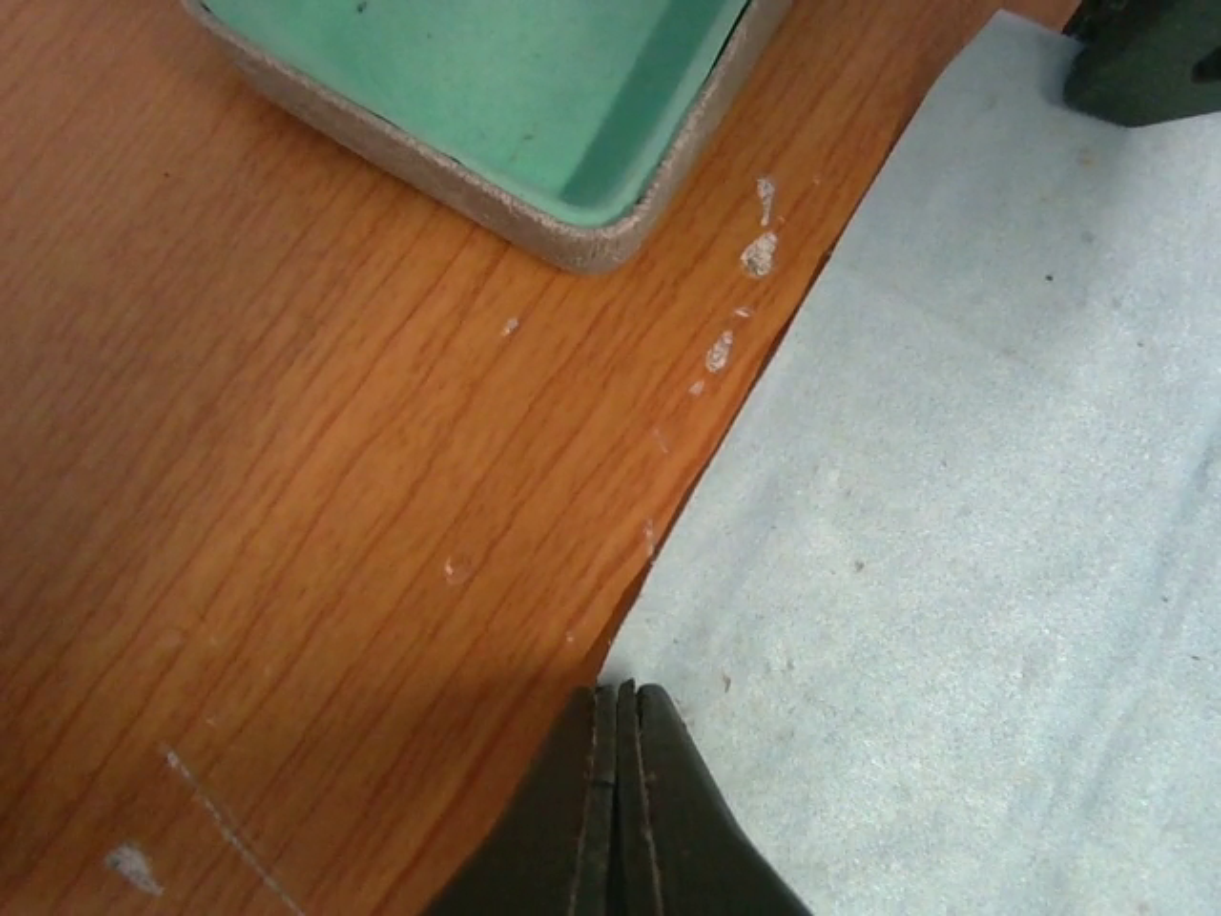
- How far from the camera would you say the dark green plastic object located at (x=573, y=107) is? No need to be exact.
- Around 4 inches.
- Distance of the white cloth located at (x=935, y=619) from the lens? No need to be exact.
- The white cloth located at (x=935, y=619) sits about 4 inches away.
